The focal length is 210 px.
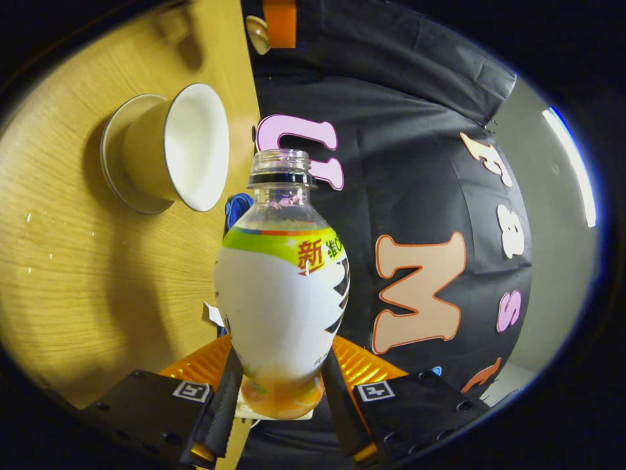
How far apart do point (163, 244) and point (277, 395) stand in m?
0.17

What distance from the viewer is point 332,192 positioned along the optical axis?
24.56 inches

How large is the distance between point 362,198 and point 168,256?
550 mm

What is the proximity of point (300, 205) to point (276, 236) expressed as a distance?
0.02 meters

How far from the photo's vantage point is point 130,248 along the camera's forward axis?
0.11 metres

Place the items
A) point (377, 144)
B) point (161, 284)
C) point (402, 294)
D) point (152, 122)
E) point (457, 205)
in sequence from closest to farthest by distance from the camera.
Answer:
point (152, 122), point (161, 284), point (402, 294), point (457, 205), point (377, 144)

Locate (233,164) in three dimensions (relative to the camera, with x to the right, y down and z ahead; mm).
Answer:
(-169, -176, 405)

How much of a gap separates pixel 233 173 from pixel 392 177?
485 millimetres

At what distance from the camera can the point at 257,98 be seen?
1.947 feet

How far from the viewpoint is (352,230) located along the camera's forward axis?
57.7cm

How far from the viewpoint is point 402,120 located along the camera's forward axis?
2.195 ft

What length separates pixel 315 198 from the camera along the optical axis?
24.47 inches

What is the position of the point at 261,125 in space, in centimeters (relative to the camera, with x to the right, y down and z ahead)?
(-15.0, -39.8, 56.4)

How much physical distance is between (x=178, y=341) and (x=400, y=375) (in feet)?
0.67

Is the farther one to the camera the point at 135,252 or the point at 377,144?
the point at 377,144

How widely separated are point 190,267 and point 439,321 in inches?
24.75

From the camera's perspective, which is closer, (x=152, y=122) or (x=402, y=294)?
(x=152, y=122)

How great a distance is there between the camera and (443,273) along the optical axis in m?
0.50

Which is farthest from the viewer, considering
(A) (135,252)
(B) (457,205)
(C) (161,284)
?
(B) (457,205)

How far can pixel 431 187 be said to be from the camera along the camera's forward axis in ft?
1.97

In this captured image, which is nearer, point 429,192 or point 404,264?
point 404,264

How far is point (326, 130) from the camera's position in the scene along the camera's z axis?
0.66 m

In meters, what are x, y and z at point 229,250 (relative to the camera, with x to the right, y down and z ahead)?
(-0.032, 0.007, 0.075)
